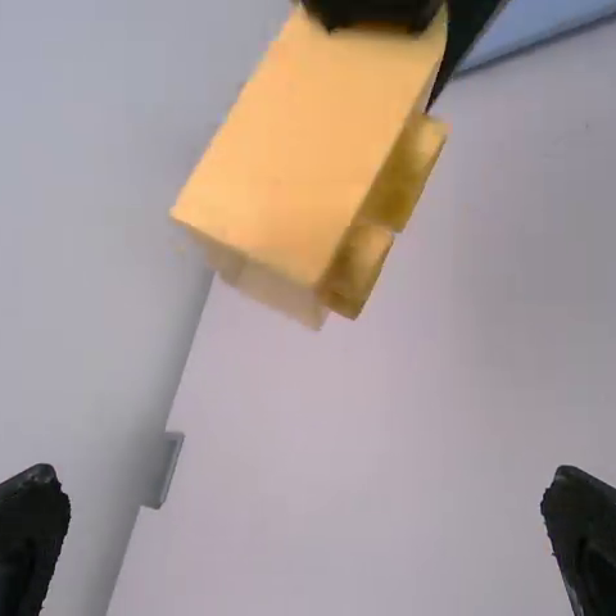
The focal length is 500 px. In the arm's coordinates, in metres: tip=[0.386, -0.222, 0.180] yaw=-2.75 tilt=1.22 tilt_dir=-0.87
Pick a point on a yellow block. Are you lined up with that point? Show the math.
Yellow block: at (316, 167)
Going straight down, the gripper lands at: (598, 605)
Gap right in the picture: about 0.040 m, ignoring height (the point only appears left of the landing spot because of the viewpoint)
Gap up in the picture: about 0.017 m
Picture right, in the arm's axes = (cos(yaw), sin(yaw)) = (cos(-2.75), sin(-2.75)) = (-0.924, -0.382)
Picture up, in the arm's axes = (-sin(yaw), cos(yaw)) = (0.382, -0.924)
Move = gap right * picture right + gap up * picture up = 0.040 * (-0.924, -0.382) + 0.017 * (0.382, -0.924) = (-0.030, -0.031) m
Goal = tip + move = (0.386, -0.222) + (-0.030, -0.031) = (0.356, -0.253) m
Distance to move = sqrt((-0.030)^2 + (-0.031)^2) = 0.043 m
Lined up (within 0.02 m)? 0.043 >= 0.02, so no
